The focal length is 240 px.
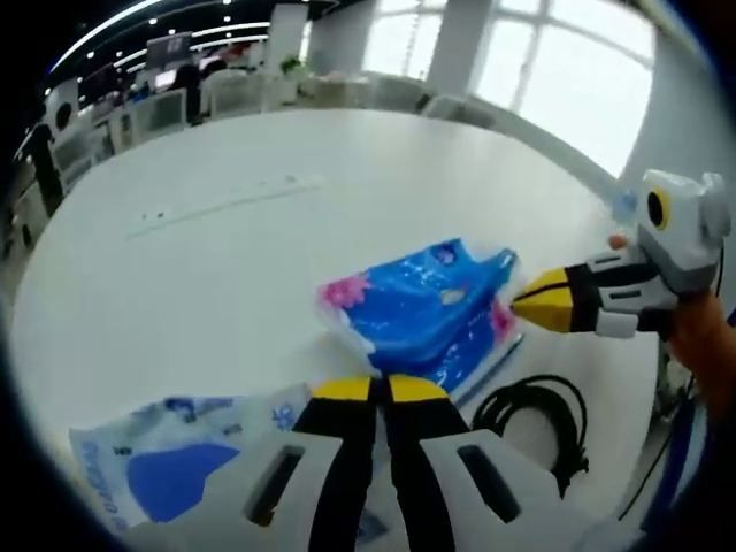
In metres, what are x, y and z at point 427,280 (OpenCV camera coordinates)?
(0.034, 0.007, 0.163)

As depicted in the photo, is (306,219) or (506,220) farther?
(506,220)

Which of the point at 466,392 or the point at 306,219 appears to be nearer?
the point at 466,392

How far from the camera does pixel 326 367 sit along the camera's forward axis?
153 millimetres

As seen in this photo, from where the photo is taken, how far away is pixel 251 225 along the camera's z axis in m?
0.237

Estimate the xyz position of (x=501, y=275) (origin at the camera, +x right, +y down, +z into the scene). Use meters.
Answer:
(0.088, 0.004, 0.156)

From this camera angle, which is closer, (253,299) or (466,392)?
(466,392)

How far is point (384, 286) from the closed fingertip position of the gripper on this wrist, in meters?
0.048

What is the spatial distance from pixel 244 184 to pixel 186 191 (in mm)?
99

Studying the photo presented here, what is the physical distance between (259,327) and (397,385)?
0.382 feet

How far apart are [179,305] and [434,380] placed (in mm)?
204

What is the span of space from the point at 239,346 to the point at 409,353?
4.67 inches

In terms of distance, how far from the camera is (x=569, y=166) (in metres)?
1.413

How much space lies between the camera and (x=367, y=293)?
0.145m

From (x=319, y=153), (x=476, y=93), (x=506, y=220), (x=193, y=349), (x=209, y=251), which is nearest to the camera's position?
(x=193, y=349)

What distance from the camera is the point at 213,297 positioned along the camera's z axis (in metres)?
0.170

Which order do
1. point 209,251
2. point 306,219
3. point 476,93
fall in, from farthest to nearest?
point 476,93 → point 306,219 → point 209,251

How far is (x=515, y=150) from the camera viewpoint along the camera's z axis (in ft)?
3.143

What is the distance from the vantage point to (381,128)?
62.0 cm

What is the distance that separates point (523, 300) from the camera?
0.152 meters

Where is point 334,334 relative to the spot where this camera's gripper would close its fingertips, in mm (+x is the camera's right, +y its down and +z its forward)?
(-29, -4, 47)

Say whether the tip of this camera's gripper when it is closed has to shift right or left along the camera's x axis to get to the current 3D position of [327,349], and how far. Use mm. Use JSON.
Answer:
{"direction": "left", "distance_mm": 33}

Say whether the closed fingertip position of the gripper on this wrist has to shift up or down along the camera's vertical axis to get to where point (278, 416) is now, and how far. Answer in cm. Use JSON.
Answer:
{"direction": "down", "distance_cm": 3.4}

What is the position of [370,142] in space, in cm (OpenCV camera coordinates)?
(-1.5, -28.7, 49.7)

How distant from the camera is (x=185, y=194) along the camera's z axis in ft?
0.858

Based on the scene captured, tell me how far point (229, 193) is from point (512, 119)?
2418 mm

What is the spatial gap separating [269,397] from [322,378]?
0.124ft
